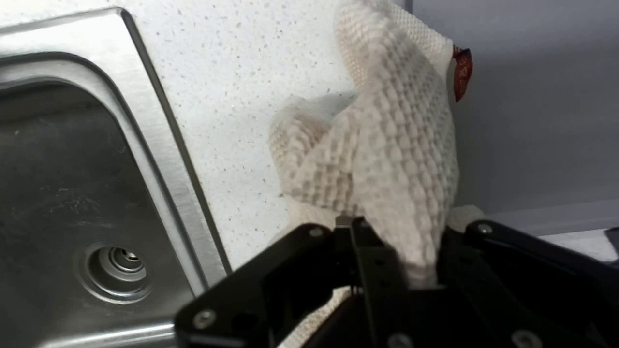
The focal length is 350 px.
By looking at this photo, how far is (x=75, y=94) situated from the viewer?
397 millimetres

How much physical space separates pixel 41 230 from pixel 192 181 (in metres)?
0.335

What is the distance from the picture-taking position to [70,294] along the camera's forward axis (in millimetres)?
552

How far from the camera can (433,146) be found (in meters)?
0.129

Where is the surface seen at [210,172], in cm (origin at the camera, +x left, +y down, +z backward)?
(9.3, 0.3, -32.2)

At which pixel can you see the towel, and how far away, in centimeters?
(401,126), 12.7 centimeters

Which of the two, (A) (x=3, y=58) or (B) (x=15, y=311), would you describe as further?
(B) (x=15, y=311)

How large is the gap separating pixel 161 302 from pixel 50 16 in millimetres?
436

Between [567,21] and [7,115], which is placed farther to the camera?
[7,115]

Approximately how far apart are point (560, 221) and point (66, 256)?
63.2 cm

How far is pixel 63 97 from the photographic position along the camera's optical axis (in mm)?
397

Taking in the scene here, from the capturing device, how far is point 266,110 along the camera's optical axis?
0.980 ft

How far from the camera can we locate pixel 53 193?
472mm

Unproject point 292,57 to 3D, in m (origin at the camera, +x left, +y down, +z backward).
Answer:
(0.016, -0.090, -0.281)

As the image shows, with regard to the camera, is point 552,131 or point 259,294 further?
point 552,131

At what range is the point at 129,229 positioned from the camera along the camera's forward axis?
49.7 cm

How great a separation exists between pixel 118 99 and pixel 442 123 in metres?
0.268

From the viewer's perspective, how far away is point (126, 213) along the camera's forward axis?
48.3 centimetres
